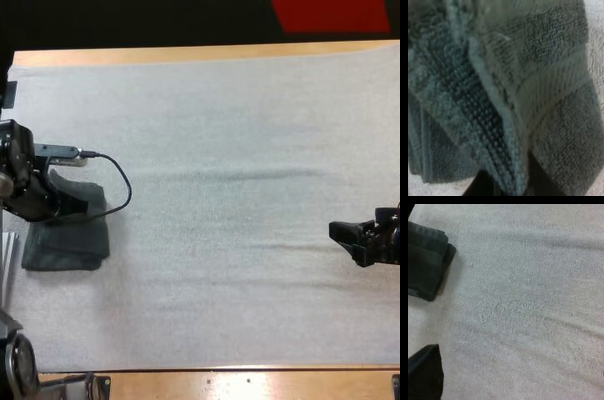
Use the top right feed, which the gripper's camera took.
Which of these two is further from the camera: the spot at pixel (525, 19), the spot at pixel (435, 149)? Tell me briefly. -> Looks like the spot at pixel (435, 149).
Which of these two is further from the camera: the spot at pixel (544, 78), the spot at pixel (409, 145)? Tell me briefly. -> Looks like the spot at pixel (409, 145).
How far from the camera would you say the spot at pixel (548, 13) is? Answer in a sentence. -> I'd say 0.135m.
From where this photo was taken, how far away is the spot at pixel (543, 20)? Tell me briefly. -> Depth: 0.134m.
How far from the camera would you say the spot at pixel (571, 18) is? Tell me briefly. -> Roughly 0.143m from the viewpoint.
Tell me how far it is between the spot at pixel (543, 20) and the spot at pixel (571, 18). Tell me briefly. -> About 0.020m, straight-line.
